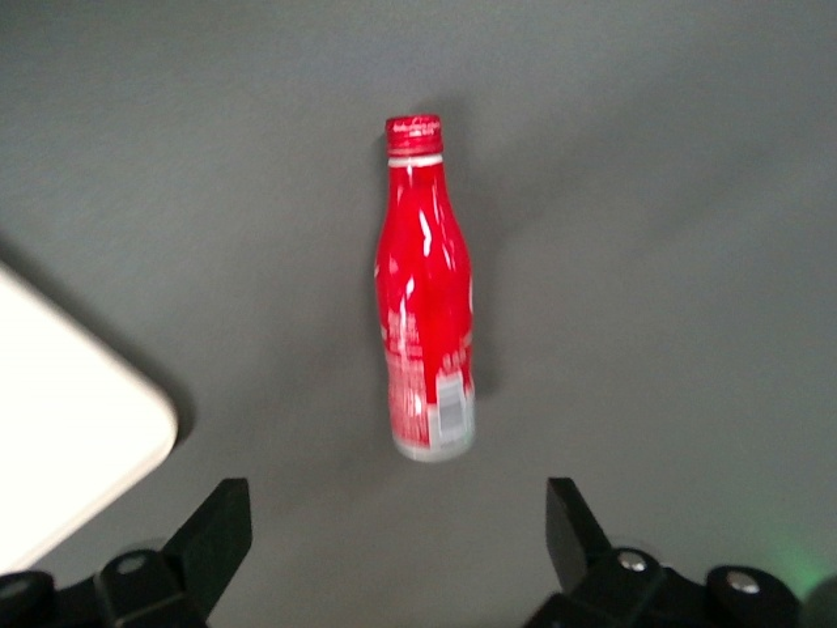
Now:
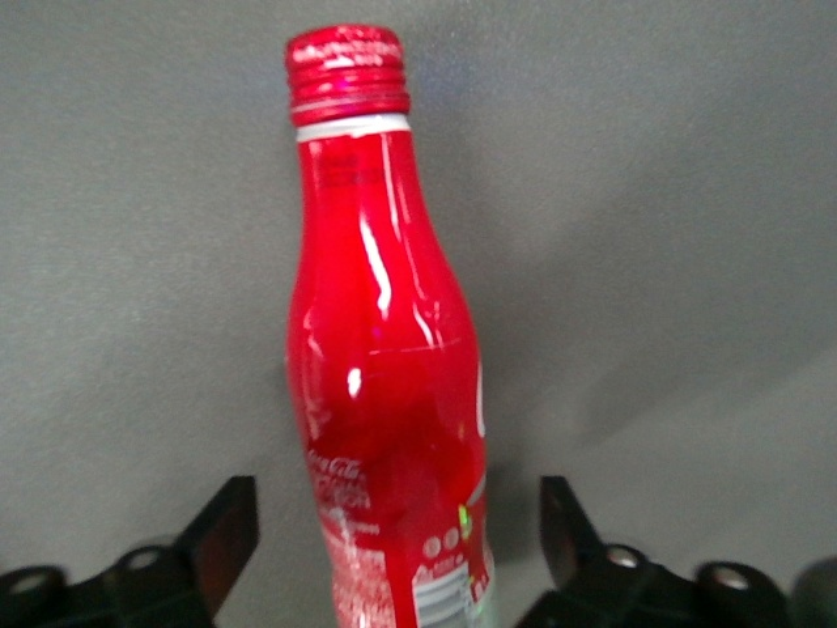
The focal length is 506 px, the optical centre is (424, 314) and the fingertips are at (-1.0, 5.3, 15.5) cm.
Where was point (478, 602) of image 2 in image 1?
[466, 399]
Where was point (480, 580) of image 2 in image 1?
[468, 388]
